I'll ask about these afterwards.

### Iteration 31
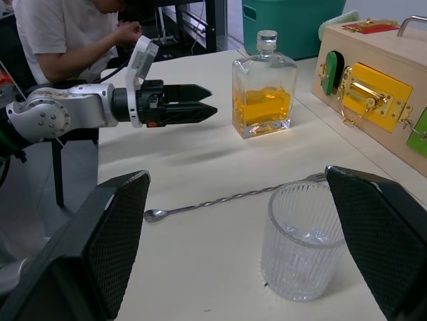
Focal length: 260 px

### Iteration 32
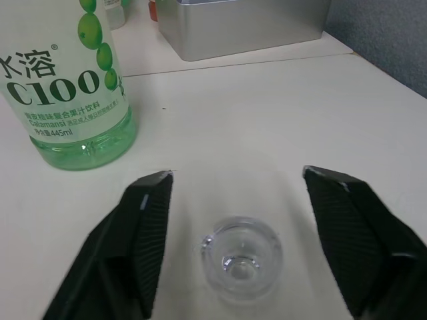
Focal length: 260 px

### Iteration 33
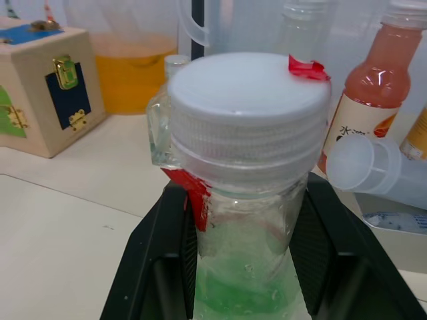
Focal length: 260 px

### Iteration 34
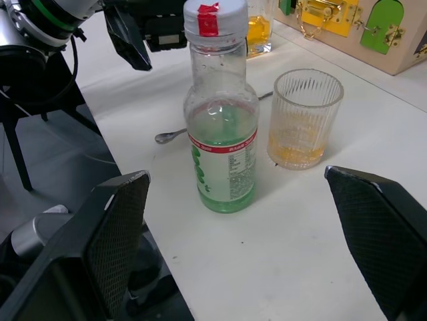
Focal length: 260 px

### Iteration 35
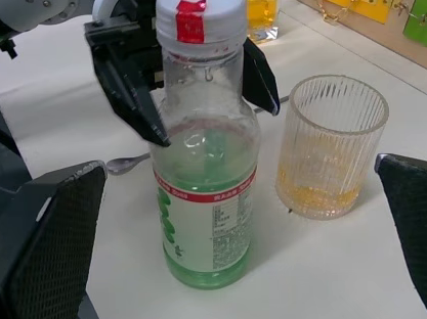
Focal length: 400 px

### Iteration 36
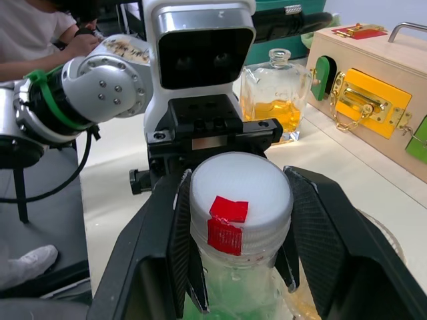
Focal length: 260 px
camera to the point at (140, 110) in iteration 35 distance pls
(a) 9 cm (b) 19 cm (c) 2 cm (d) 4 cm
b
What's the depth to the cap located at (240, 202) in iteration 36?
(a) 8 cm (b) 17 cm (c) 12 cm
a
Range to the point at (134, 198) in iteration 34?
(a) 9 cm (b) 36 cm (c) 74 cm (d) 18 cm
a
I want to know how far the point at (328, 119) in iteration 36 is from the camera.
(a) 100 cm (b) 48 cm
b
